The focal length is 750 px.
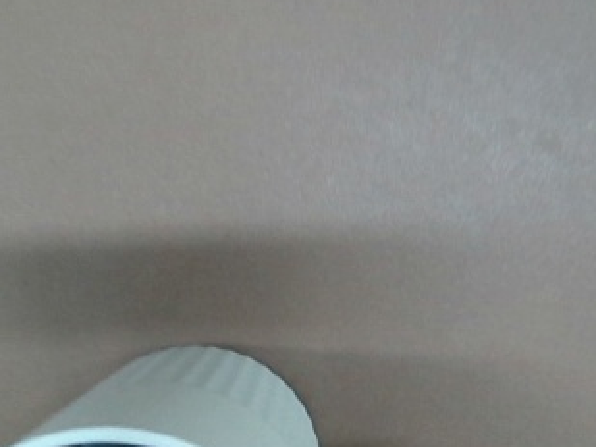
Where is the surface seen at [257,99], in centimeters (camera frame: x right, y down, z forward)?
(-1.2, -3.7, 22.6)

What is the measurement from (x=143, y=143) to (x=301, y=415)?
94mm

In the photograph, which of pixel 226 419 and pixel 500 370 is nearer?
pixel 226 419

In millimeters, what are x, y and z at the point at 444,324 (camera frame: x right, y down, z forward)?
(45, 31, 225)

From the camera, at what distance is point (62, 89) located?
0.229 meters

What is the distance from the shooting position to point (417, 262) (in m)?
0.225

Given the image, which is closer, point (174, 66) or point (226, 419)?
point (226, 419)

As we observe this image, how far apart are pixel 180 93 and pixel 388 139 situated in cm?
6.3

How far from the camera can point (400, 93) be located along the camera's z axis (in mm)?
223

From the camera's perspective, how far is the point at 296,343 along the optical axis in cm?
22.8

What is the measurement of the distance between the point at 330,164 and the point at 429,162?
2.9 cm

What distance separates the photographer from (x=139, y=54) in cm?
22.8

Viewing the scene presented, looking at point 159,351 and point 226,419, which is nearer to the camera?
point 226,419

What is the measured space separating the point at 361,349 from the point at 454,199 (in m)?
0.054

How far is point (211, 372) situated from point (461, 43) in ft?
0.393

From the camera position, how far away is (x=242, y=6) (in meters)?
0.225

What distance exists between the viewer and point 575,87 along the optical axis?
0.723 feet

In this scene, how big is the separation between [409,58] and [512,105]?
3.3cm

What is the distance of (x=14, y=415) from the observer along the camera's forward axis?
23.4cm

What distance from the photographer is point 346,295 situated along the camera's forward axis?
8.91 inches

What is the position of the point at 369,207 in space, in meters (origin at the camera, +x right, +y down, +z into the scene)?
(0.022, -0.005, 0.225)
